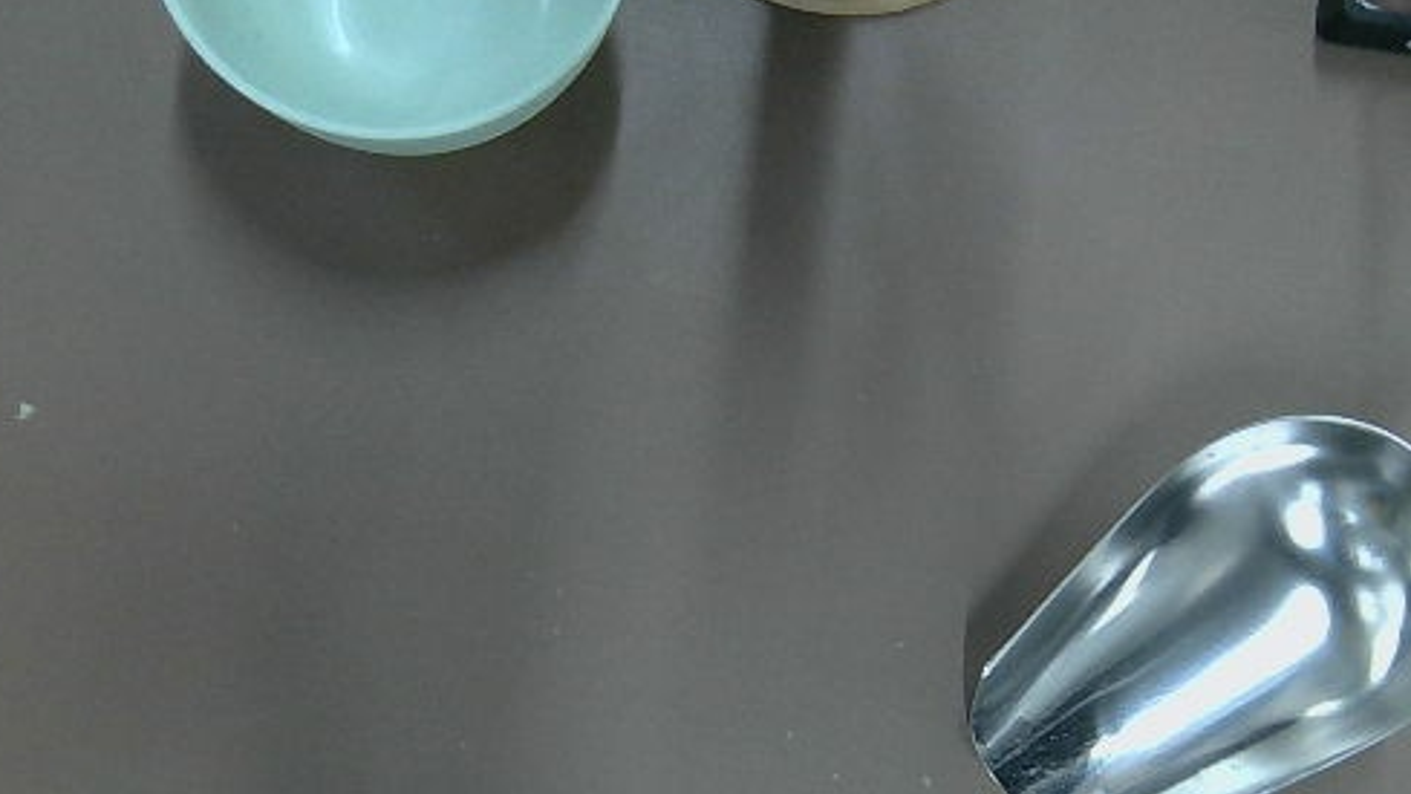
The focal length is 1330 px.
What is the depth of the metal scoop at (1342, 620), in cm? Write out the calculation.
True size ≈ 9.5 cm
Opposite edges: (1247, 429), (1397, 728)
Size in the image = √((1397 − 1247)² + (728 − 429)²) = 335 px
Distance = focal length × true size / size in the image = 1330 × 9.5 / 335 = 37.7 cm
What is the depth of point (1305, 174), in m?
0.423
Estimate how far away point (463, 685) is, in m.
0.401
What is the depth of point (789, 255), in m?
0.414
